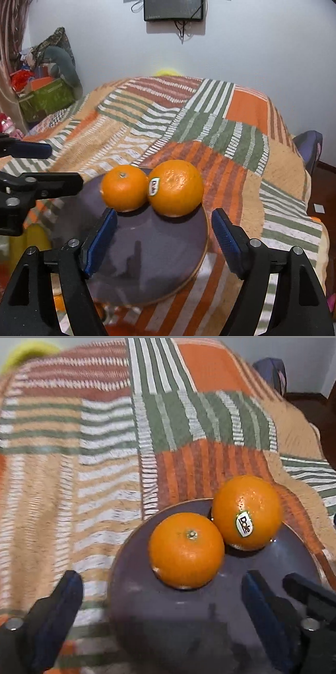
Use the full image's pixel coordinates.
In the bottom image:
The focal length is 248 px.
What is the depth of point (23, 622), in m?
0.072
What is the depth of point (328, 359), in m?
1.369
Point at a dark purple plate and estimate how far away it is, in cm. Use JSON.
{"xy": [202, 635], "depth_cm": 18.3}
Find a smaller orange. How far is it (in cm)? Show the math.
Pixel: (186, 549)
Edges: (186, 512), (186, 589)
Size in the image = 589 - 512 = 77 px
Real size ≈ 6.3 cm
Distance from the camera = focal length * real size / size in the image = 248 * 6.3 / 77 = 20.3 cm
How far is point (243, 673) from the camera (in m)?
0.158
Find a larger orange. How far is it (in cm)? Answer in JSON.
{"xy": [247, 513], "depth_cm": 19.5}
